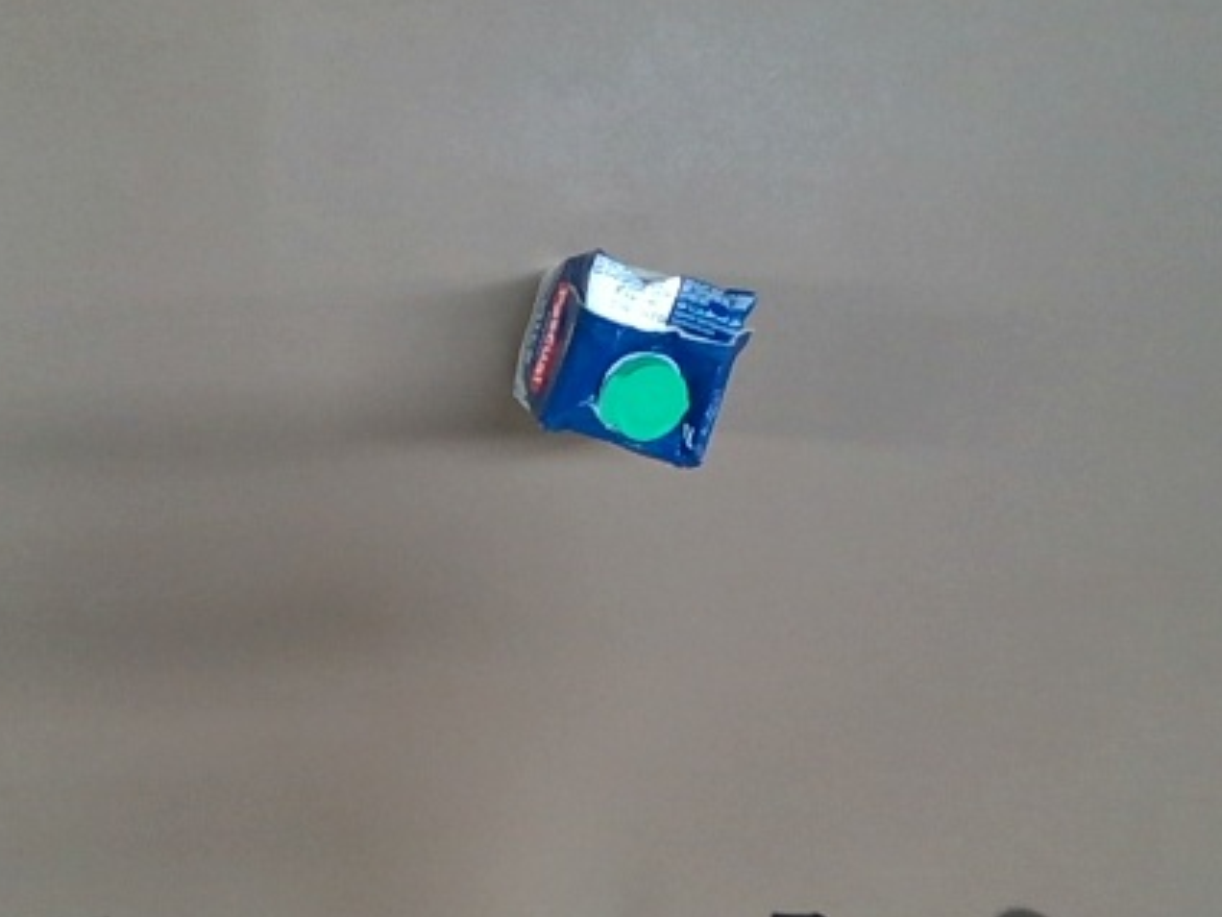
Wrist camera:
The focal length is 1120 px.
Q: Range to the green cap?
1: 418 mm
2: 225 mm
A: 1: 418 mm
Q: open gripper how much for the green cap?
1: 34 mm
2: 53 mm
A: 1: 34 mm
